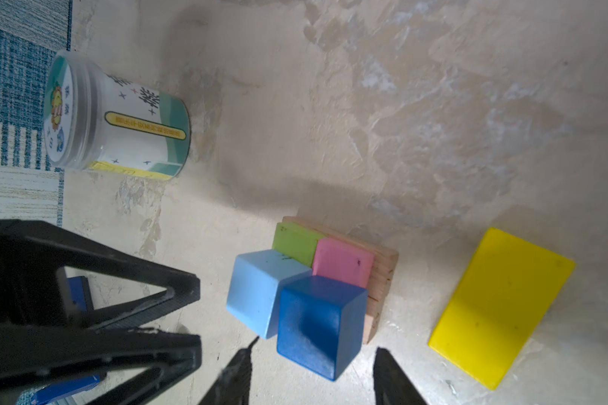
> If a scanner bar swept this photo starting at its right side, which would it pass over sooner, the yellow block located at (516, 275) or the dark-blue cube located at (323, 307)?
The yellow block
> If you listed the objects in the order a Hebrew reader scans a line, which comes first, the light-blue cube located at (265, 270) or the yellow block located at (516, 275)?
The yellow block
